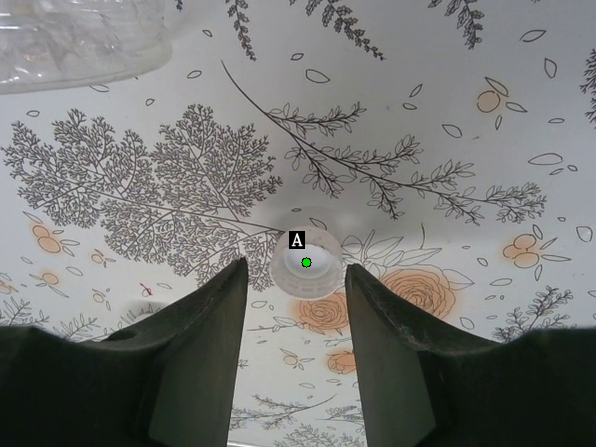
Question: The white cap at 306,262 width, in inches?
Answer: 1.1 inches

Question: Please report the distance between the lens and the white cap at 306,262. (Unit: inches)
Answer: Roughly 5.9 inches from the viewpoint.

